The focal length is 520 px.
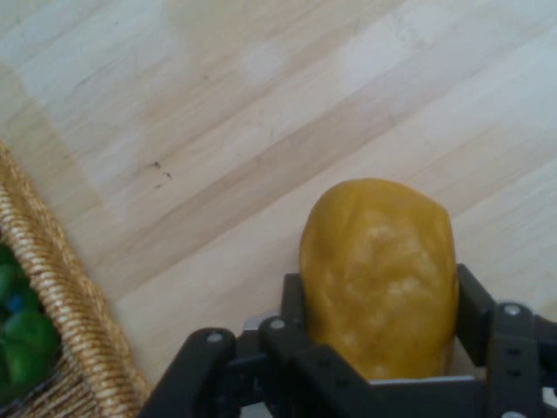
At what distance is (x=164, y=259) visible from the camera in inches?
9.79

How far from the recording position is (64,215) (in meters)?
0.263

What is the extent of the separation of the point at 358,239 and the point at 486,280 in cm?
8.3

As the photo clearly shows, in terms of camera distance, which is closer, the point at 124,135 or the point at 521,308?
the point at 521,308

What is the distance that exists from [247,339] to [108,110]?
172mm

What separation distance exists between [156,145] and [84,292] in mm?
86

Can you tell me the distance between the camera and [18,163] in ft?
0.899

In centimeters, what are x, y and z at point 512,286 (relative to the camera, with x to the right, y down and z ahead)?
(9.4, 3.2, 21.5)

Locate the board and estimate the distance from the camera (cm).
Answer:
[262, 131], 24.9 cm

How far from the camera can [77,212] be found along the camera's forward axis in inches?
10.33

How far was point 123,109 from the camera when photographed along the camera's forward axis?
267 mm

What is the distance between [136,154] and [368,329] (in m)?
0.157

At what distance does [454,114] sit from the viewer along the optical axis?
0.760 feet

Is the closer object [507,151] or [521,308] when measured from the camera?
[521,308]

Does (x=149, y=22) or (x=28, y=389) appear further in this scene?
(x=149, y=22)

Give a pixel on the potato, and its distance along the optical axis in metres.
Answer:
[379, 261], 0.160 metres

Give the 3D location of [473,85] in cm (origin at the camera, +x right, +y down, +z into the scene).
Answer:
(8.5, -5.4, 23.2)

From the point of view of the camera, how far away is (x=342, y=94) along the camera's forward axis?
24.4cm

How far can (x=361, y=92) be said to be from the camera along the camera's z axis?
0.795ft
